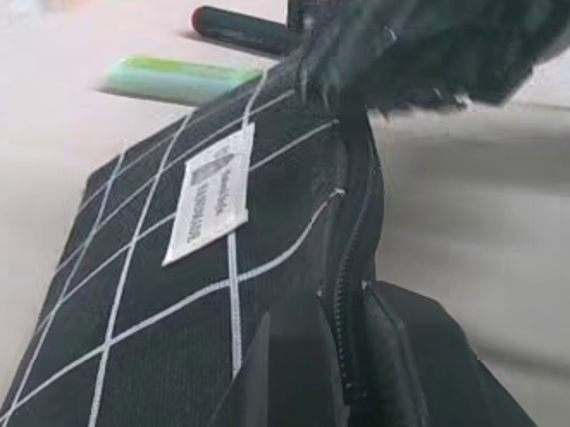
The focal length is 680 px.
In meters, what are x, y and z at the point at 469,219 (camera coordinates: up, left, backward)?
(-0.003, -0.078, -0.287)

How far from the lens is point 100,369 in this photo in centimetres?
15.3

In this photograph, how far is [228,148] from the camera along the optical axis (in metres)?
0.194

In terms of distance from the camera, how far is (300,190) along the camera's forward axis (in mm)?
148

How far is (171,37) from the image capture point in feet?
1.600

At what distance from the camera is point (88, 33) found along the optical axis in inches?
19.62

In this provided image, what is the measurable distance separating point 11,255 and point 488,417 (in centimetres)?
24.2

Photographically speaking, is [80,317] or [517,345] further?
[517,345]

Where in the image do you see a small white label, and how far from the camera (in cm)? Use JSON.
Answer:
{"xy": [207, 191], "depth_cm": 18.4}

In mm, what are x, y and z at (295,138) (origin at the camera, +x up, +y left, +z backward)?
(18, -3, -169)

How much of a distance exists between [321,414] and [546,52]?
7.81 inches

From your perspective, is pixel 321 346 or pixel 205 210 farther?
pixel 205 210

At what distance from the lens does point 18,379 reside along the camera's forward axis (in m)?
0.193

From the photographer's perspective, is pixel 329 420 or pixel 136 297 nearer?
pixel 329 420

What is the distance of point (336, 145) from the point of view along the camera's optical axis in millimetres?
152

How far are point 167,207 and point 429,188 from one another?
15.0 centimetres

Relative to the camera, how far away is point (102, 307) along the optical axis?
0.176m

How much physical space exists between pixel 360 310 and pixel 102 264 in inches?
5.07
